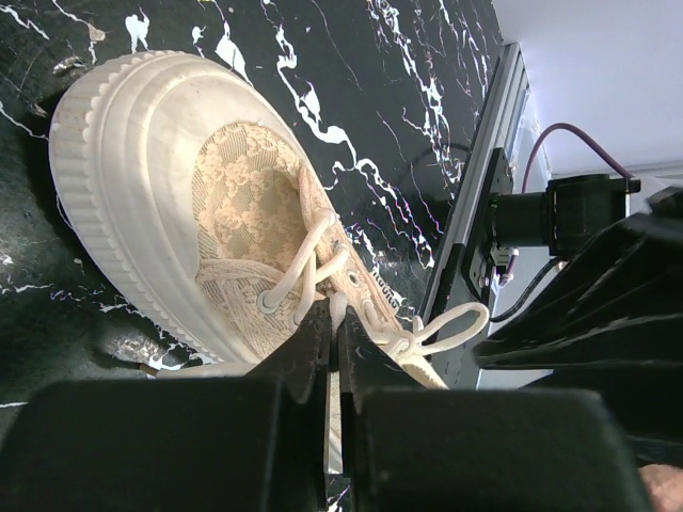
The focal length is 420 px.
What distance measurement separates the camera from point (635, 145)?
69.9cm

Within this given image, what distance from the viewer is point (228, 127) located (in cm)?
14.7

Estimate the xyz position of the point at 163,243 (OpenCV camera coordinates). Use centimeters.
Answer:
(-5.6, -0.5, 13.0)

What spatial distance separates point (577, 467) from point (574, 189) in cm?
44.6

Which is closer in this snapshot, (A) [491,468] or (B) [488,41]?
(A) [491,468]

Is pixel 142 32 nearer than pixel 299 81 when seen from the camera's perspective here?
Yes

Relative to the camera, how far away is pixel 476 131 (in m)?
0.488

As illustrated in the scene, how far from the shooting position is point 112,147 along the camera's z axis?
0.385 feet

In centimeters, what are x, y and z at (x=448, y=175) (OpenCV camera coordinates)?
(10.7, -8.6, 42.3)

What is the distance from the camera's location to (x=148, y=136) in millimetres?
123

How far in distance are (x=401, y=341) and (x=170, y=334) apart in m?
0.102

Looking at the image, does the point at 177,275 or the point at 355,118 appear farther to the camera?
the point at 355,118

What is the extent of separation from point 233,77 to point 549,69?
0.651 m

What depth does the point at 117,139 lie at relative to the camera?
11.8 centimetres

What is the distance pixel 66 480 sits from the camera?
29mm

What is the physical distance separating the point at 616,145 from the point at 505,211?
0.400m

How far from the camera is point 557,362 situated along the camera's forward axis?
144mm

